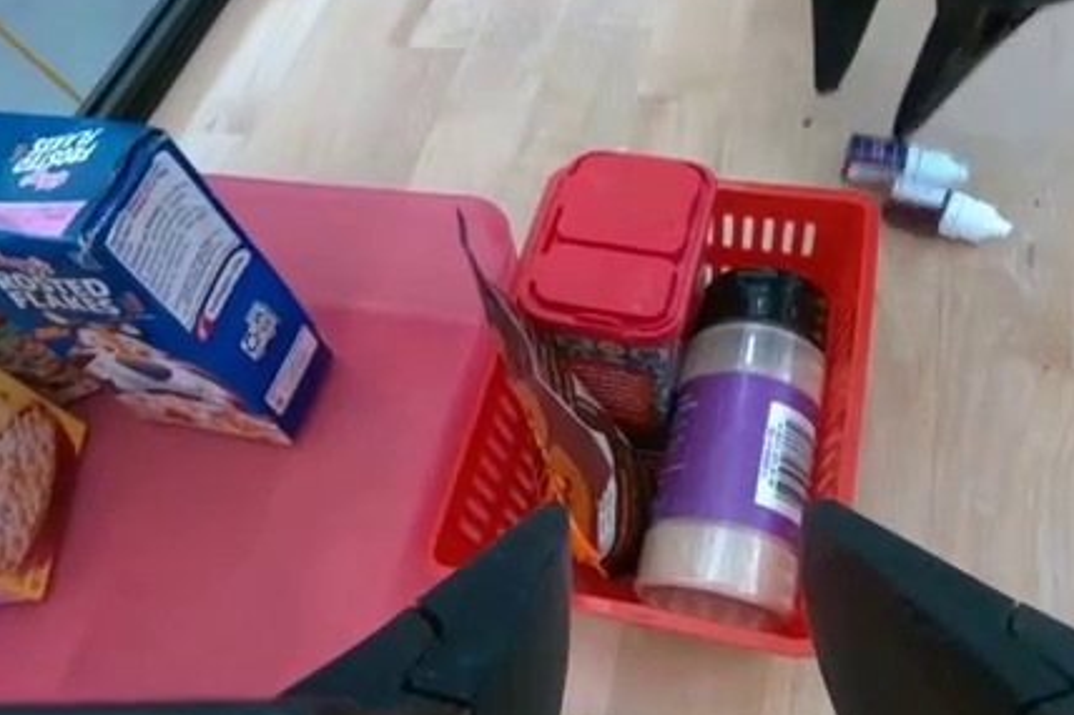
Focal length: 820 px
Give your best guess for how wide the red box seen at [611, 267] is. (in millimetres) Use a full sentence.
The width of the red box seen at [611, 267] is 51 mm.
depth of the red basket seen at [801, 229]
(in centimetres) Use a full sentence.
The estimated depth of the red basket seen at [801, 229] from the camera is 28.0 cm.
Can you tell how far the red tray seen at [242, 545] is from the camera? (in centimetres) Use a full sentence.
In this image, the depth of the red tray seen at [242, 545] is roughly 29.7 cm.
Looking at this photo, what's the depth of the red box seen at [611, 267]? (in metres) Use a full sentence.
The z-distance from the camera to the red box seen at [611, 267] is 0.231 m.
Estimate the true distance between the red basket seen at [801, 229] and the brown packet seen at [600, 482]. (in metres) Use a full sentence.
As the crow flies, the red basket seen at [801, 229] to the brown packet seen at [600, 482] is 0.139 m.
